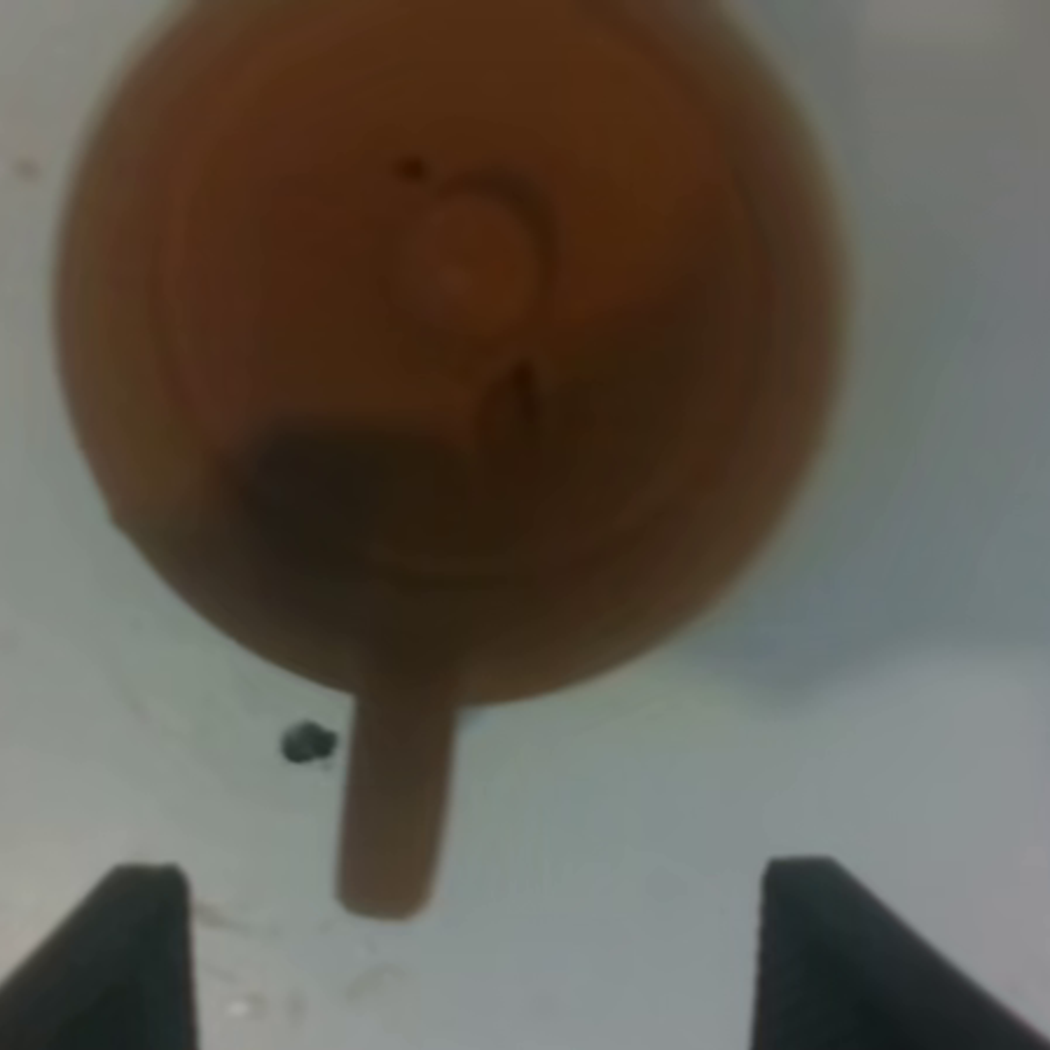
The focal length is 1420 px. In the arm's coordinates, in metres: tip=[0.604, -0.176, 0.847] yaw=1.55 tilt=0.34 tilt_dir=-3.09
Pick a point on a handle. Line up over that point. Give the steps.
Handle: pixel (391, 805)
Spot straight below the gripper: (438, 731)
Gap right in the picture ≈ -0.007 m
Gap up in the picture ≈ -0.011 m
Picture right, in the arm's axes = (cos(yaw), sin(yaw)) = (cos(1.55), sin(1.55)) = (0.021, 1.000)
Picture up, in the arm's axes = (-sin(yaw), cos(yaw)) = (-1.000, 0.021)
Move = gap right × picture right + gap up × picture up = -0.007 × (0.021, 1.000) + (-0.011) × (-1.000, 0.021) = (0.011, -0.007) m
Target = tip + move = (0.604, -0.176) + (0.011, -0.007) = (0.615, -0.183) m
Distance to move = √(0.011² + (-0.007)²) = 0.013 m
Lined up already (within 0.02 m)? 0.013 < 0.02, so yes
